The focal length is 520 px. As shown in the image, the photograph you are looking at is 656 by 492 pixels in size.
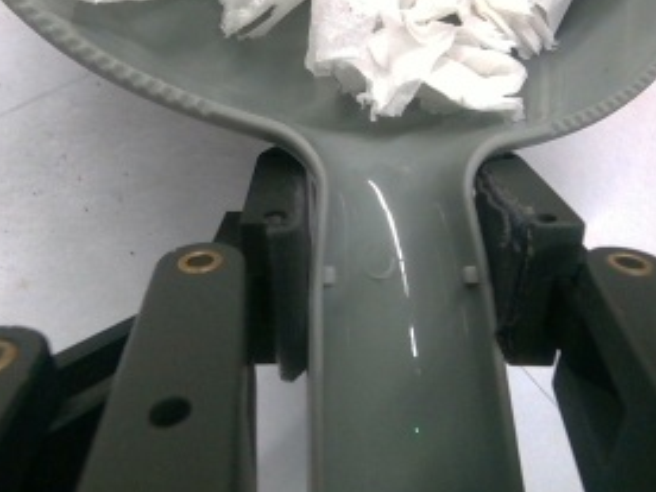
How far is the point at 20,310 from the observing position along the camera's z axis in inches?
5.34

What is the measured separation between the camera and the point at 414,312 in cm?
8.6

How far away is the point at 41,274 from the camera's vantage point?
0.140m

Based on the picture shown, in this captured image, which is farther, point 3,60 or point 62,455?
point 3,60

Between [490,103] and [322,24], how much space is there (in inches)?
1.44

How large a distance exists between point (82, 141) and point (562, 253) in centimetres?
13.8

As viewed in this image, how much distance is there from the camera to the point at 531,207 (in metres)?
0.079

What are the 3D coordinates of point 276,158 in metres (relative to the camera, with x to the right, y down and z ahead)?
(-0.010, -0.017, 0.099)

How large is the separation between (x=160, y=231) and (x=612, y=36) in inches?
4.96

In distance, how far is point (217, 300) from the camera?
6.7 centimetres

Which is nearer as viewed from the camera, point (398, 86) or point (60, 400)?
point (60, 400)

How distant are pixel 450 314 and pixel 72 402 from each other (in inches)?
2.19

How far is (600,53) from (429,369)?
0.083 meters

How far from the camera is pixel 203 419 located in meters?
0.051

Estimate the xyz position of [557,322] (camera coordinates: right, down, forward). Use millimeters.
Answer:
(36, 12, 79)

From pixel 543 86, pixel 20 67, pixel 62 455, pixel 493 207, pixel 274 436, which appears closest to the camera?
pixel 62 455

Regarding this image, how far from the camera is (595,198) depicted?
0.575 ft

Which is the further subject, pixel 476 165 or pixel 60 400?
pixel 476 165

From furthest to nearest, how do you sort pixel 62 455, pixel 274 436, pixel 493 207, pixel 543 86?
pixel 274 436 → pixel 543 86 → pixel 493 207 → pixel 62 455

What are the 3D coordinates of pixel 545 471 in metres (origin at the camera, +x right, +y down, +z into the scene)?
(0.060, 0.062, 0.140)

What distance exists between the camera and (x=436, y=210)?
9.1 cm

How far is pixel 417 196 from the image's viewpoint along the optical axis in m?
0.092

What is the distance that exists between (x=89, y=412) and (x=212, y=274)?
0.073ft
